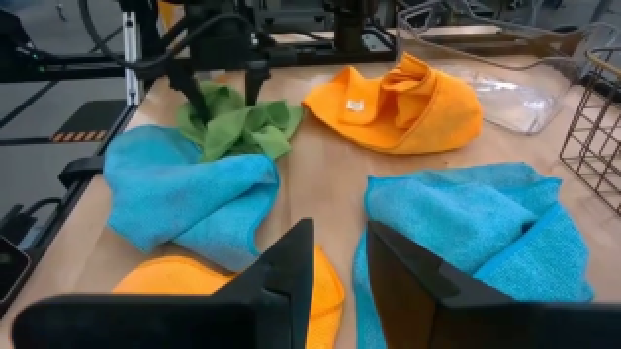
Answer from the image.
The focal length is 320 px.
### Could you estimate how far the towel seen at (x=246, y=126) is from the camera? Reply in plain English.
Seen from the camera, the towel seen at (x=246, y=126) lies at a depth of 346 millimetres.

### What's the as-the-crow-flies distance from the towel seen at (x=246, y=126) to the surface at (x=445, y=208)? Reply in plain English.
In the real scene, the towel seen at (x=246, y=126) and the surface at (x=445, y=208) are separated by 218 millimetres, point to point.

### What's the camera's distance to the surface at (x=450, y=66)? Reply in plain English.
Looking through the camera, the surface at (x=450, y=66) is about 562 millimetres away.

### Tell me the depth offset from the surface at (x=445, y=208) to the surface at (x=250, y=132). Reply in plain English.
The distance from the camera to the surface at (x=250, y=132) minus the distance to the surface at (x=445, y=208) comes out to 83 millimetres.

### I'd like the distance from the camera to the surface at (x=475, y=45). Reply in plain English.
The camera sees the surface at (x=475, y=45) at a depth of 605 millimetres.

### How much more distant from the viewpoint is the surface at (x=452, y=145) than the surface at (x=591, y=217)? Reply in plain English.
The offset in depth of the surface at (x=452, y=145) relative to the surface at (x=591, y=217) is 71 millimetres.

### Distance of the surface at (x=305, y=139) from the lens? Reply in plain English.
In camera coordinates, the surface at (x=305, y=139) has a depth of 413 millimetres.

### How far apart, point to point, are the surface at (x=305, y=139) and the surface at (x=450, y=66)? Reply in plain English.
distance from the surface at (x=305, y=139) to the surface at (x=450, y=66) is roughly 332 millimetres

